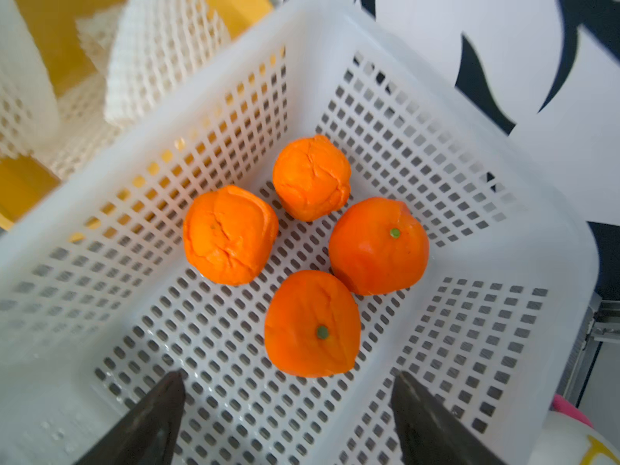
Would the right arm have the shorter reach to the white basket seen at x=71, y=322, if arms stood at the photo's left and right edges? No.
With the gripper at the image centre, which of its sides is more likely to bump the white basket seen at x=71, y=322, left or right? Left.
